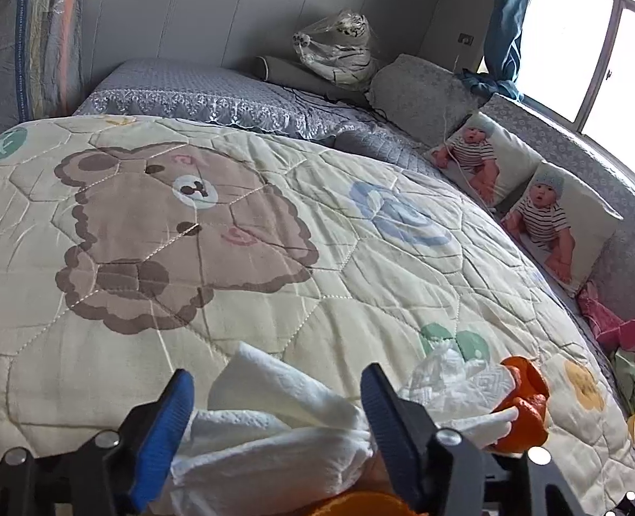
Can you tell how far the surface at (216, 64) is from the camera? Use centimetres.
174.5 centimeters
Distance from the crumpled tissue at (272, 442) to the surface at (498, 435)? Use centimetres.
10.4 centimeters
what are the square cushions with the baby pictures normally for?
They are normally used for resting or supporting your head or back, or as decoration.
At what distance from the camera does the crumpled tissue at (272, 442) appear? Use centimetres.
9.1 centimeters
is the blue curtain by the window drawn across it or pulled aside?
pulled aside
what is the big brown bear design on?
It is on the cream quilted cover spread over the bed.
